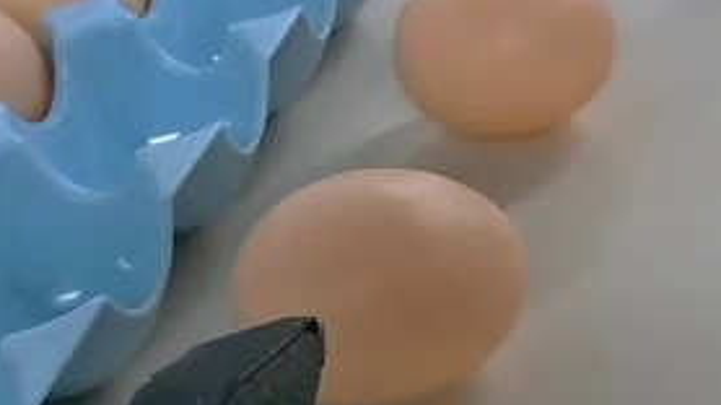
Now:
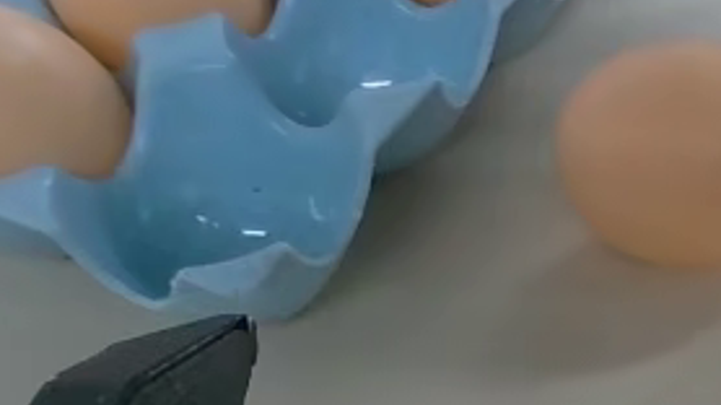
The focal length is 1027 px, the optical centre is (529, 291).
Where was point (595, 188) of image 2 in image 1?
hidden
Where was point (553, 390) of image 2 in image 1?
out of view
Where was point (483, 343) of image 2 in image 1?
out of view
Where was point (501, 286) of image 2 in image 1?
out of view
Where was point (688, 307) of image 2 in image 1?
out of view
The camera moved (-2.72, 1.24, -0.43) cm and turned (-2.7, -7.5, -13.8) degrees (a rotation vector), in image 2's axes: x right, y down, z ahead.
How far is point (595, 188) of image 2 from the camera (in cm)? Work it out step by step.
Match in image 1: hidden, so can't triangulate
Estimated depth ~ 18.0 cm
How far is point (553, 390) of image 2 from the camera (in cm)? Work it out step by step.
Match in image 1: out of view, so can't triangulate
Estimated depth ~ 17.8 cm
